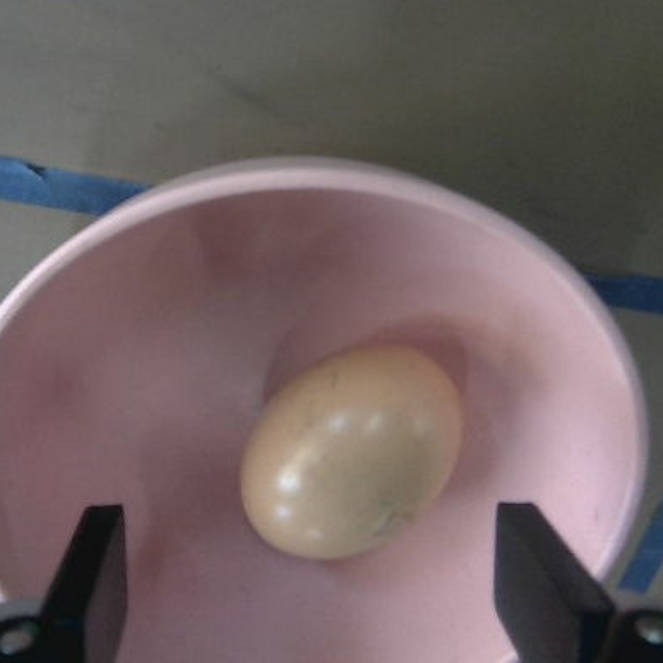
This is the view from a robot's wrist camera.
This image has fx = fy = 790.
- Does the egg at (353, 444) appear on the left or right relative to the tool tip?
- Easy: right.
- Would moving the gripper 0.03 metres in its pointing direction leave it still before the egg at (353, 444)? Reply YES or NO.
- NO
